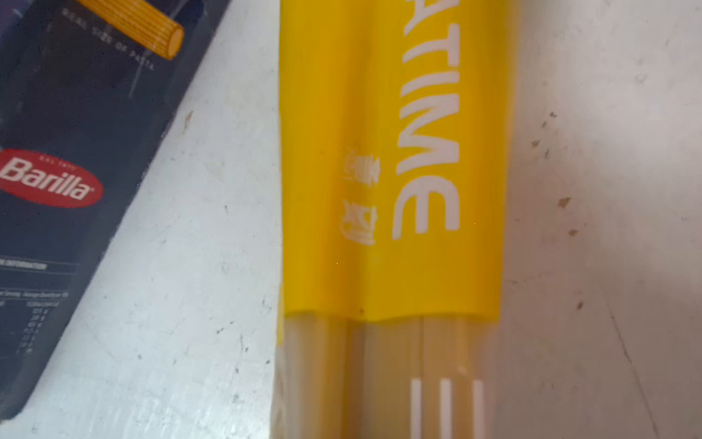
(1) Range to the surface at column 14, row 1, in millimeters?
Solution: about 135 mm
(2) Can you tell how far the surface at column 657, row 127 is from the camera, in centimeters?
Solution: about 14.0 cm
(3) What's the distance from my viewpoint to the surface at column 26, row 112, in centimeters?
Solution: about 14.8 cm
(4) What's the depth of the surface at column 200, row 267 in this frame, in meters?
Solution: about 0.181 m
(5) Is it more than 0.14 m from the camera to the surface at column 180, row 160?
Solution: yes
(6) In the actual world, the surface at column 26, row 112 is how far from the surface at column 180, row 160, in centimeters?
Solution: about 5.4 cm
